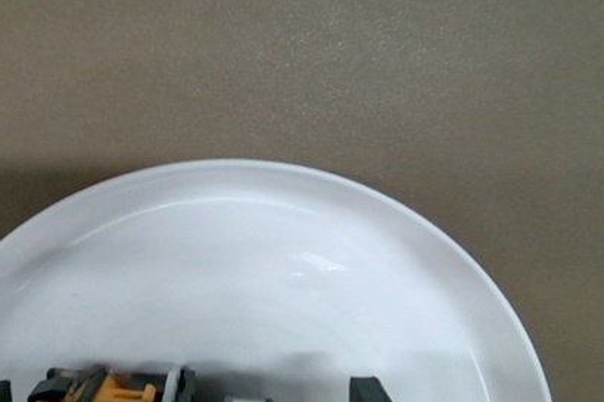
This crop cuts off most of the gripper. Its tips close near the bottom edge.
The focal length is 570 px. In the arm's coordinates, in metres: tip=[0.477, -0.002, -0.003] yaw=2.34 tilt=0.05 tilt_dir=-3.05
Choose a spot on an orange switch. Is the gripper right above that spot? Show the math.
Orange switch: at (133, 396)
Going straight down, the gripper lands at: (180, 389)
Offset right in the picture ≈ -0.012 m
Offset up in the picture ≈ 0.005 m
Picture right, in the arm's axes = (cos(yaw), sin(yaw)) = (cos(2.34), sin(2.34)) = (-0.696, 0.718)
Picture up, in the arm's axes = (-sin(yaw), cos(yaw)) = (-0.718, -0.696)
Move = offset right × picture right + offset up × picture up = -0.012 × (-0.696, 0.718) + 0.005 × (-0.718, -0.696) = (0.005, -0.012) m
New position = tip + move = (0.477, -0.002) + (0.005, -0.012) = (0.482, -0.014) m
Distance to move = √(0.005² + (-0.012)²) = 0.013 m
Lined up (within 0.02 m)? 0.013 < 0.02, so yes
